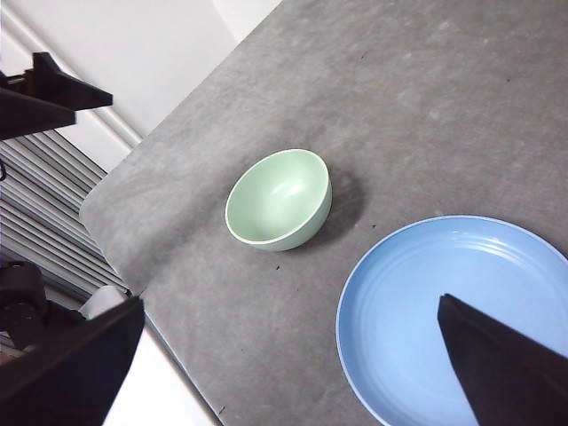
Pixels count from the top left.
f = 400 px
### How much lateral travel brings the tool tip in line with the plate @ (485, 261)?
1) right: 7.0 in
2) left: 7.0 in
1

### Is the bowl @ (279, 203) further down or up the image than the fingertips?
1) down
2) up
2

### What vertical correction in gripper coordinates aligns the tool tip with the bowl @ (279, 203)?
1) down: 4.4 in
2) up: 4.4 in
1

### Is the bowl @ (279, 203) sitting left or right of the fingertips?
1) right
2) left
2

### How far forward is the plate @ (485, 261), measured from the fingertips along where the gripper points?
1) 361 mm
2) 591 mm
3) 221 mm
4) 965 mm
3

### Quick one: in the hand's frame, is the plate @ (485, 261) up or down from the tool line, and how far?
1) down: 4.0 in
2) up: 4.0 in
1

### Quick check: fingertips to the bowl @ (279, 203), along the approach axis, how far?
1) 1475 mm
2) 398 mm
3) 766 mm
2

